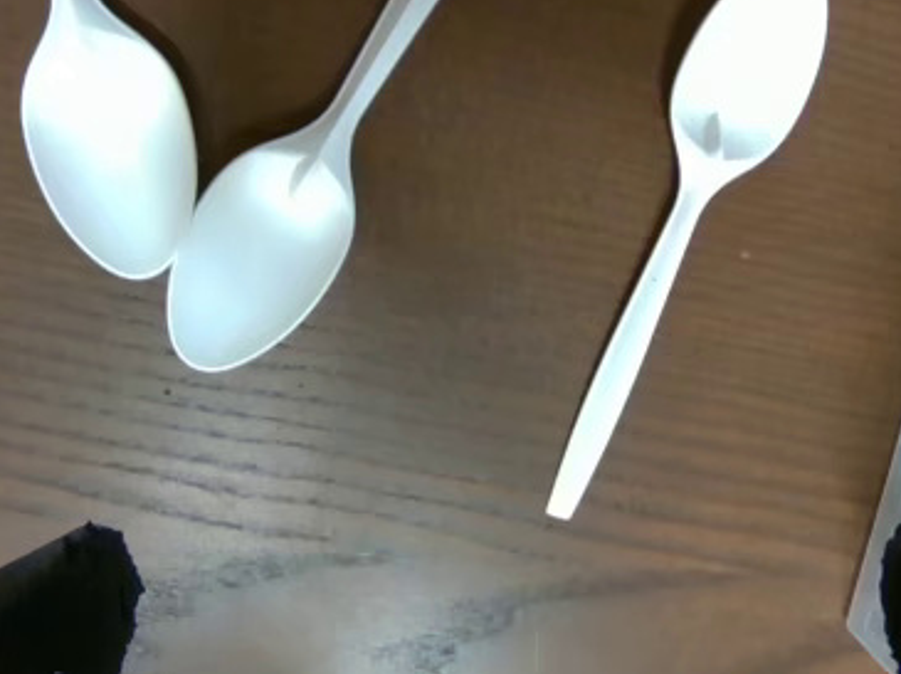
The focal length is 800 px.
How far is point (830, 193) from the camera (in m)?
0.239
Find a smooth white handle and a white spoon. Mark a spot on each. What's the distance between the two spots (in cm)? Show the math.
Smooth white handle: pixel (645, 309), depth ≈ 23.1 cm
White spoon: pixel (754, 55), depth ≈ 21.8 cm
Offset across the image ≈ 7.5 cm
Depth offset = 23.1 - 21.8 = 1.3 cm
Total distance = sqrt(offset across the image^2 + depth offset^2) = sqrt(7.5^2 + 1.3^2) = 7.6 cm
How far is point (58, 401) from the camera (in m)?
0.204
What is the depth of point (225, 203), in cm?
19.6
